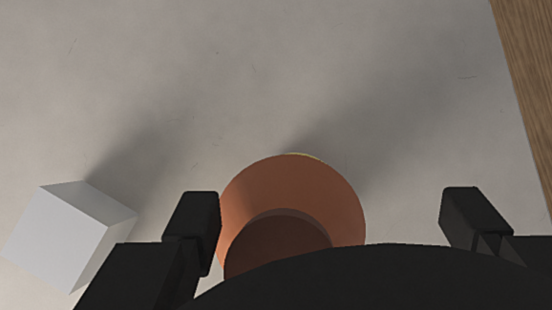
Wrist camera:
> tell me up or down in the wrist image to point at the block
Return JSON.
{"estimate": "down"}
> Suppose you drive the end effector forward by 10 centimetres. Would you still come up short of the spot at pixel column 1, row 122? Return JSON.
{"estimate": true}
> In image terms, is the bottle left of the end effector? Return JSON.
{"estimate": true}
> Along the approach axis only, how far from the fingertips to the block in cm? Return JSON.
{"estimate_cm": 9.4}
> What distance separates the spot at pixel column 269, row 199 from the camera in cm? Return JSON.
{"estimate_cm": 13.2}
> The spot at pixel column 274, row 27: how do the jaws need to move on all three axes to get there in cm? Return JSON. Use signs: + is right and up and forward.
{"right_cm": -2.4, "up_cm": 3.1, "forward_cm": 18.7}
> How far apart sideways are the gripper tips and the block, and in what direction in cm? Return JSON. Count right as positive.
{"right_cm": -14.3}
> sideways offset the spot at pixel column 269, row 199 vs gripper
Give it in cm. Return JSON. Positive means right.
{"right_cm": -1.9}
